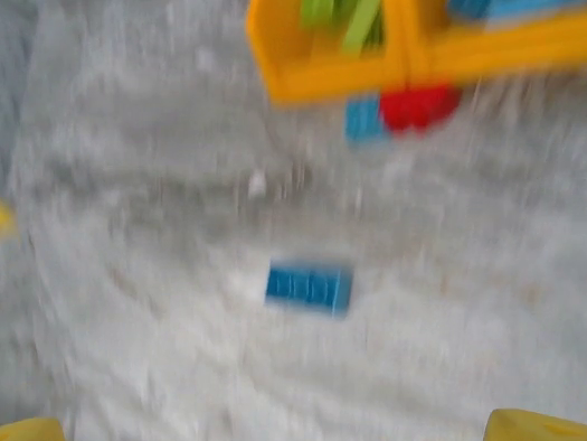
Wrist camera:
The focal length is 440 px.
> In a left-right flipped copy of this image, is the light blue lego located at (x=363, y=122) to the left or right of the gripper?
left
> If you convert top-origin pixel y to y-up coordinates using y' = height - y, which has the smaller y', the blue brick located at (x=309, y=285) or the light blue lego located at (x=363, y=122)?
the blue brick
